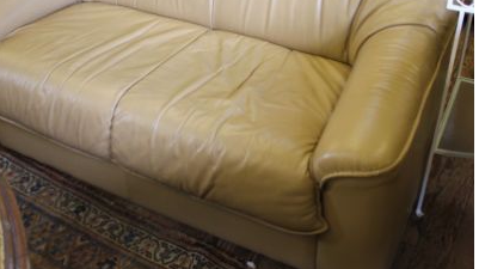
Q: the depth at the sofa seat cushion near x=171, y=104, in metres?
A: 2.681 m
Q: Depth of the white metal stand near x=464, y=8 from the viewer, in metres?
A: 2.441 m
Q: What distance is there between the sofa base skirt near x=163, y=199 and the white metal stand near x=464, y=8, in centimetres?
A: 106.4 cm
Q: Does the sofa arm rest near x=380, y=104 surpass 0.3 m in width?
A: no
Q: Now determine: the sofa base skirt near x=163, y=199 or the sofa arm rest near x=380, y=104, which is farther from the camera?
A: the sofa base skirt
